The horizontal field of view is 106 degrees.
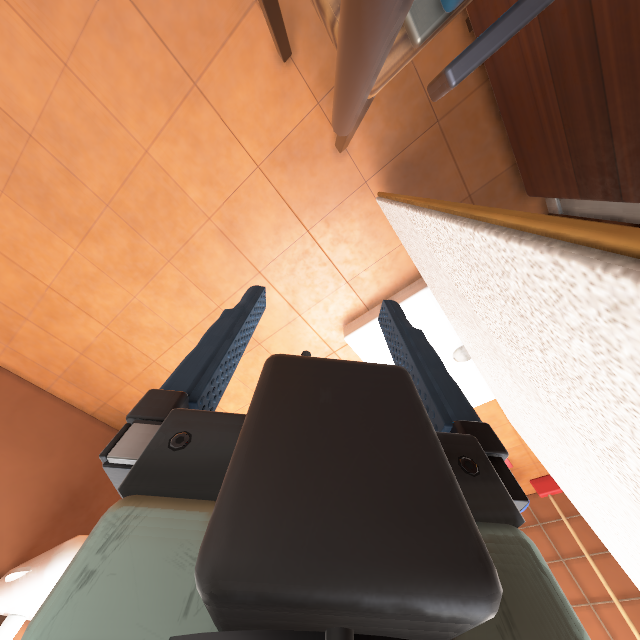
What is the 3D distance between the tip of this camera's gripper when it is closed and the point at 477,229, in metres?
0.267

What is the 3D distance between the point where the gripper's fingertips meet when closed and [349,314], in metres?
1.198

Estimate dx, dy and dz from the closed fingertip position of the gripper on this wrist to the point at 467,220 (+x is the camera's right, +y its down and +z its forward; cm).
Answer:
(20.5, -12.8, 16.6)

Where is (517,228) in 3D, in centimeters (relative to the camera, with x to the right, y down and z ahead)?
(21.1, -9.8, 25.3)

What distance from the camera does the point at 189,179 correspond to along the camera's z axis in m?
1.041

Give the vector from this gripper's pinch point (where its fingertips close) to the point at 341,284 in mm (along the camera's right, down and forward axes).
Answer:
(112, -178, 1098)

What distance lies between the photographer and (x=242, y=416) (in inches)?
2.40

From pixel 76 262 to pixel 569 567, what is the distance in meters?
3.982

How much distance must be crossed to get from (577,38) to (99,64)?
1.470m

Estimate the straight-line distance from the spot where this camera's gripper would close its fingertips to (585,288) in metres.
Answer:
0.216

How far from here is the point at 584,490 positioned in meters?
0.707

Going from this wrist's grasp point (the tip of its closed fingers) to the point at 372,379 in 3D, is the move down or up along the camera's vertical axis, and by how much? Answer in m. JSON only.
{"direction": "down", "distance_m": 0.023}

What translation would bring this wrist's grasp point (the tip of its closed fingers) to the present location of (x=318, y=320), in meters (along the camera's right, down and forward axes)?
(-0.011, 0.015, 1.211)

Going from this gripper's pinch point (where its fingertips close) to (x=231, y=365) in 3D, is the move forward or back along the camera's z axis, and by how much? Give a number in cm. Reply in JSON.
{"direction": "back", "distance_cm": 6.1}

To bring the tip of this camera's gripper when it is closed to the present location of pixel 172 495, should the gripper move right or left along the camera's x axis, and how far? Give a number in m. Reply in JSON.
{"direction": "left", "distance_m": 0.030}

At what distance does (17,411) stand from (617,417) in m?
2.720

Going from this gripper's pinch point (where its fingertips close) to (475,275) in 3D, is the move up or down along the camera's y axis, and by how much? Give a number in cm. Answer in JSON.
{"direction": "up", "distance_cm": 6.7}

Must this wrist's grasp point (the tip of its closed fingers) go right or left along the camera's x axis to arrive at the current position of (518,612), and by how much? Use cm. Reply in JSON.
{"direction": "right", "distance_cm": 2.8}

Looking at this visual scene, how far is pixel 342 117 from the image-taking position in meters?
0.230

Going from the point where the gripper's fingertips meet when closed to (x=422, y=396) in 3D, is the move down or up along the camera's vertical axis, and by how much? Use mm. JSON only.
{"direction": "down", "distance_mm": 42}
